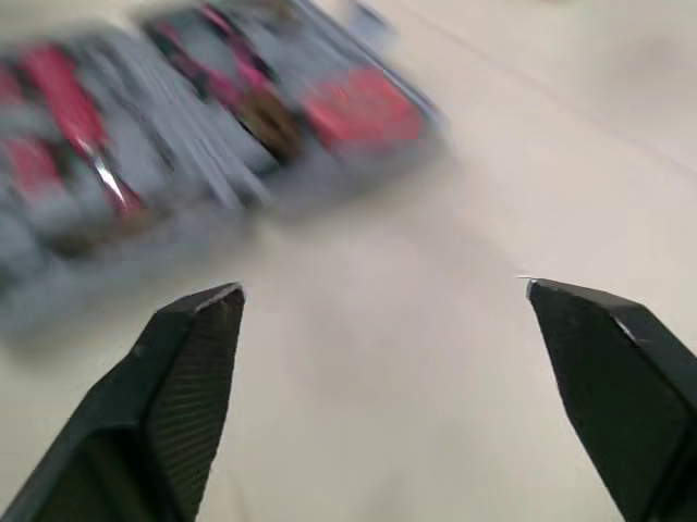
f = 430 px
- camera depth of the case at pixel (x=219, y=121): 227 mm.
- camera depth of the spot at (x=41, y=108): 235 mm.
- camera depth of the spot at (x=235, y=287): 98 mm.
